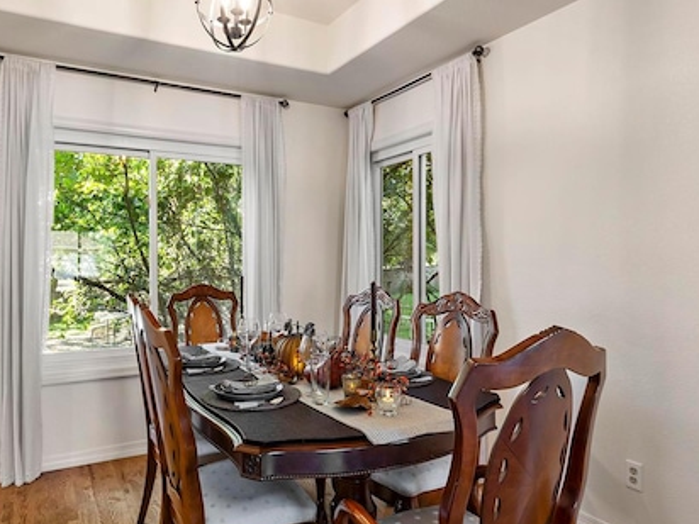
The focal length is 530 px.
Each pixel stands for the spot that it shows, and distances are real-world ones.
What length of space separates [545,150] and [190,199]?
234 centimetres

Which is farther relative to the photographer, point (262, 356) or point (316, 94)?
point (316, 94)

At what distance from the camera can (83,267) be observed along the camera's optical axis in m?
3.36

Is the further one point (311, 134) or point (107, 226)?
point (311, 134)

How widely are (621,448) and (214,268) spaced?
270 cm

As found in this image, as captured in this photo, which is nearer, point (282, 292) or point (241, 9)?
point (241, 9)

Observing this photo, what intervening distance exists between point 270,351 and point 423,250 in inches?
71.7

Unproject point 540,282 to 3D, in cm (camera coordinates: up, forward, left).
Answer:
(-11, 302, -100)

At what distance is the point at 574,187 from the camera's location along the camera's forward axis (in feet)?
9.43

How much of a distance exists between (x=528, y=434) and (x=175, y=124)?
3.20 meters

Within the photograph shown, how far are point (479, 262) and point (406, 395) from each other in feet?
4.82

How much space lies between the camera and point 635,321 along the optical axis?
2608 mm

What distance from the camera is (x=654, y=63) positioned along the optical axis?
2.57 meters

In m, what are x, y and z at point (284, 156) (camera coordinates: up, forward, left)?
(0.80, 3.99, 0.51)

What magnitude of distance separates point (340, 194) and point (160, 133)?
1.55 m

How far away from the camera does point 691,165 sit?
2441mm

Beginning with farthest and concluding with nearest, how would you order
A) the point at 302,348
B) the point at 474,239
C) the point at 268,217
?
the point at 268,217 → the point at 474,239 → the point at 302,348

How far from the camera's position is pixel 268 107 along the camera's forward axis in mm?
3951

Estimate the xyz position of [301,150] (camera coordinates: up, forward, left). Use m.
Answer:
(0.89, 4.23, 0.41)

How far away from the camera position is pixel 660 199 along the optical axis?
2.54 meters

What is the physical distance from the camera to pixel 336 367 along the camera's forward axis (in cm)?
204

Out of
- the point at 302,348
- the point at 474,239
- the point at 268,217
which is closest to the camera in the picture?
the point at 302,348

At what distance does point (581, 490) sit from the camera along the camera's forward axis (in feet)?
4.54
